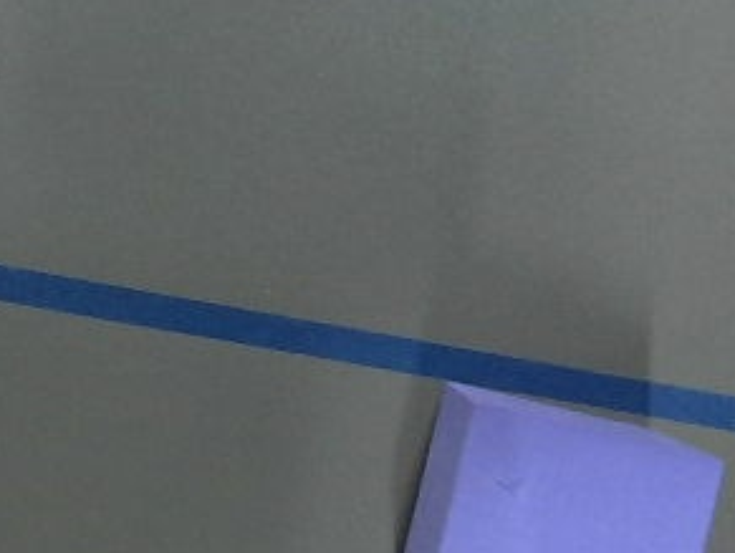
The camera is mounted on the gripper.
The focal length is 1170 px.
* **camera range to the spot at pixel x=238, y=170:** 328 mm
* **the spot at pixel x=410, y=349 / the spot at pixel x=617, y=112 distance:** 91 mm
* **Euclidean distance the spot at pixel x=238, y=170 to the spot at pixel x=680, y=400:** 142 mm
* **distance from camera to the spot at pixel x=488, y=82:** 333 mm
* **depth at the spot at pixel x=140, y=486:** 325 mm
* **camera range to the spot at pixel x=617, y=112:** 336 mm
